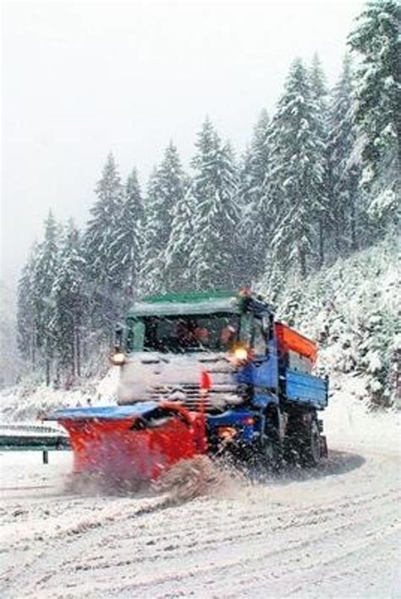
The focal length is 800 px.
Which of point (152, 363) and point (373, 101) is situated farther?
point (373, 101)

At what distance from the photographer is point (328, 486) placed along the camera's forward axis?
12.1 m

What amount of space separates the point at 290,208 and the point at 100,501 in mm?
39862

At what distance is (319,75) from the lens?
192 ft

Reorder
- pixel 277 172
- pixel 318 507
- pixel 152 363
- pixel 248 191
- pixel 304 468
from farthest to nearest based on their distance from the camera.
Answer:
pixel 248 191 → pixel 277 172 → pixel 304 468 → pixel 152 363 → pixel 318 507

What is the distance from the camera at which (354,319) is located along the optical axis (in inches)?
1284

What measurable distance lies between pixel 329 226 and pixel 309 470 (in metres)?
43.3

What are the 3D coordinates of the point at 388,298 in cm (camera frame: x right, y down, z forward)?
(752, -3, 3206)

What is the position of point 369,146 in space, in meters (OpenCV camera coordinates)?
(7.19, -6.49, 34.19)

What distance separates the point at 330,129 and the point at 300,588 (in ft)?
168

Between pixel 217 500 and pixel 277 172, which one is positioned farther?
pixel 277 172

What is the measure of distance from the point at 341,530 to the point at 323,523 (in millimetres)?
462

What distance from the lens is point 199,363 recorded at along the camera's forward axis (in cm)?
1195

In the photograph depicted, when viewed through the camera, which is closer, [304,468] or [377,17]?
[304,468]

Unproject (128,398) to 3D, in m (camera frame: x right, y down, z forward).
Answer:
(-1.10, 1.50, 12.16)

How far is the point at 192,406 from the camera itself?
38.3 ft

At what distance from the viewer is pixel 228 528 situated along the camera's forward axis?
26.3 ft

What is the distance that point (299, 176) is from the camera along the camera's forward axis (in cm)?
4706

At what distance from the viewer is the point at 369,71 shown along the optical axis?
1298 inches

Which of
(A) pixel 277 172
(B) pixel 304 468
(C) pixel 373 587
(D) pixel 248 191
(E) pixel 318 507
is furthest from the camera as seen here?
(D) pixel 248 191

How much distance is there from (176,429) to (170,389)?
3.62 ft

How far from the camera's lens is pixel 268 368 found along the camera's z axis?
13531mm

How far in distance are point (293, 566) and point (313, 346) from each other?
475 inches
